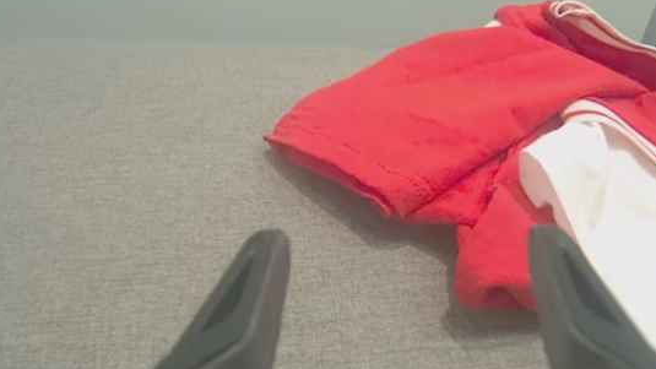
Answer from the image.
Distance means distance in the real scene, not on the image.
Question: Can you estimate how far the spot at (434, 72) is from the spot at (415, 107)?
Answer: 3.5 centimetres

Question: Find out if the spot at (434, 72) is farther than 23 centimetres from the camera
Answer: yes

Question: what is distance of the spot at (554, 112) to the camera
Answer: 26.3 centimetres

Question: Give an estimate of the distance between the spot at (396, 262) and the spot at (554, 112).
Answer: 10.0 centimetres

